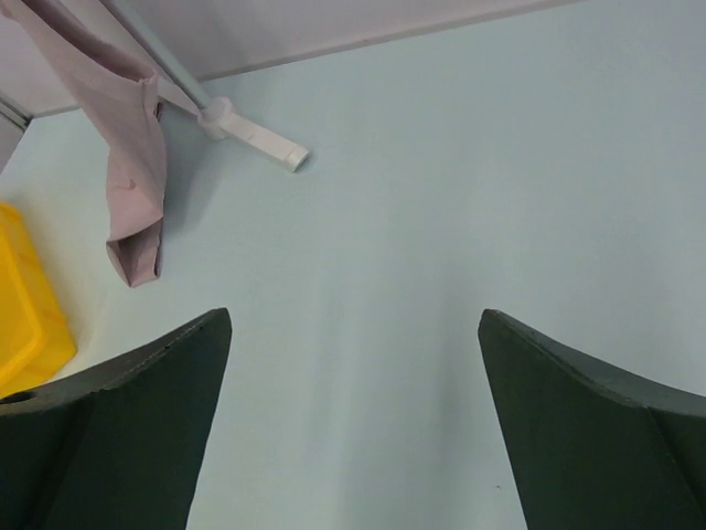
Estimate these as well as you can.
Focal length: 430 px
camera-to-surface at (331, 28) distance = 60.7 centimetres
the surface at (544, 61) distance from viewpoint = 48.4 centimetres
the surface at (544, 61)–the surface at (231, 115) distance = 40.1 centimetres
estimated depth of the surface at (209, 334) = 12.7 centimetres
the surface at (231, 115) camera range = 59.0 centimetres
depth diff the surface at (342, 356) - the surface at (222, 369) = 26.4 centimetres
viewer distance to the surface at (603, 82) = 44.7 centimetres
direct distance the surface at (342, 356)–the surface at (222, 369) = 27.1 centimetres
